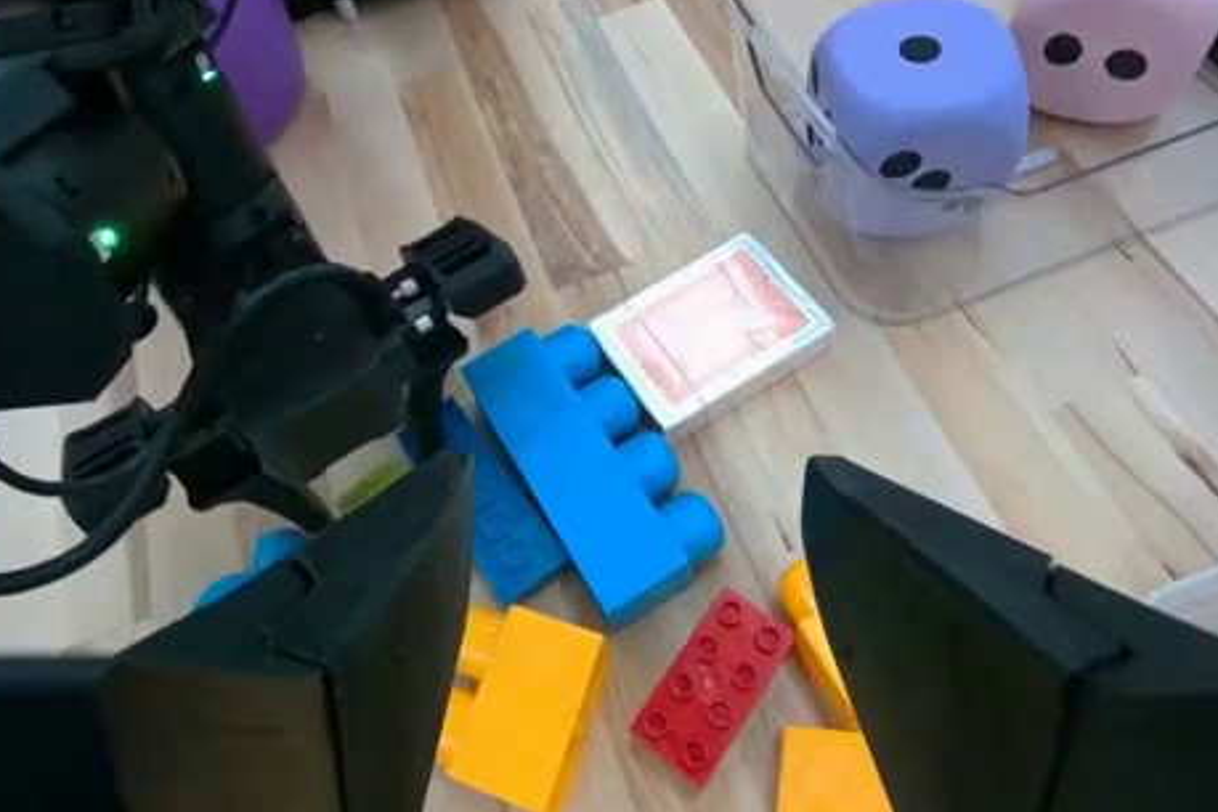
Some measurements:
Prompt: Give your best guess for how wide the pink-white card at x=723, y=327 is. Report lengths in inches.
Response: 3.5 inches

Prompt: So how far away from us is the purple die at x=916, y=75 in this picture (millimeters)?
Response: 357 millimeters

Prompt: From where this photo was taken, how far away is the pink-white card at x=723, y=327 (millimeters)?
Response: 387 millimeters

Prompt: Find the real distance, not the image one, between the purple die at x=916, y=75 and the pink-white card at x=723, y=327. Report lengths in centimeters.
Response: 13.2 centimeters

